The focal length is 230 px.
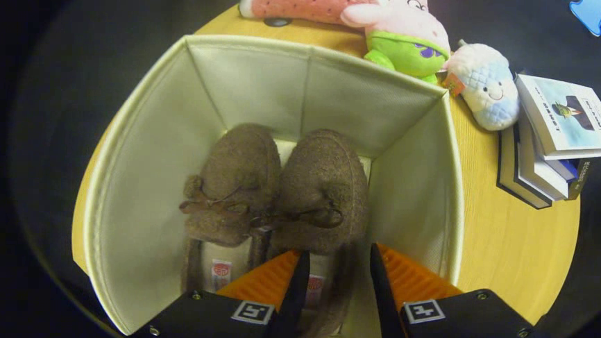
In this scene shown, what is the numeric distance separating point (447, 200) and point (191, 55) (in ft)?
0.637

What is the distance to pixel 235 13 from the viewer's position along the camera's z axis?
375mm

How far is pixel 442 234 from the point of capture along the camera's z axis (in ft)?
0.337

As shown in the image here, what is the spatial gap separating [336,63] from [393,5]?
29.3 cm

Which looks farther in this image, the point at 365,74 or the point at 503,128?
the point at 503,128

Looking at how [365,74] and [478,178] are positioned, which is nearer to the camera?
[365,74]

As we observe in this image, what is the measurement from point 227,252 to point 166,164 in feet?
0.356

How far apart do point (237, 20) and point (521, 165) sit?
62.9cm

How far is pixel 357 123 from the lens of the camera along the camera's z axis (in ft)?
0.572

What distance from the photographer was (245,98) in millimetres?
173

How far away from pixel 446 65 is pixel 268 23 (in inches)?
13.81

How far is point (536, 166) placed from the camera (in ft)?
0.709

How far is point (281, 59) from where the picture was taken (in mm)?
123

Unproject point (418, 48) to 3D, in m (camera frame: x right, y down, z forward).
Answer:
(0.156, -0.195, 0.245)

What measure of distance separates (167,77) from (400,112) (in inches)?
6.49

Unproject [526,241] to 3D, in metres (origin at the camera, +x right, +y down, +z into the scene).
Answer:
(0.418, 0.176, 0.250)

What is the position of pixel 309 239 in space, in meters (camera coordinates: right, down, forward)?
(0.005, 0.055, 0.150)

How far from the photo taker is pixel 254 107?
0.185 meters

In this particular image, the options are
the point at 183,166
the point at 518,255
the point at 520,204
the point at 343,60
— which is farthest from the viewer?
the point at 520,204

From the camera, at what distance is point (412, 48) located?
0.248 metres

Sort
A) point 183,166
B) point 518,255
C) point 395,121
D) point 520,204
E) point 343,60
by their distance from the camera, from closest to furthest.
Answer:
point 343,60 → point 395,121 → point 183,166 → point 518,255 → point 520,204

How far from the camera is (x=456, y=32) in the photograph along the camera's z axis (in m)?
0.368
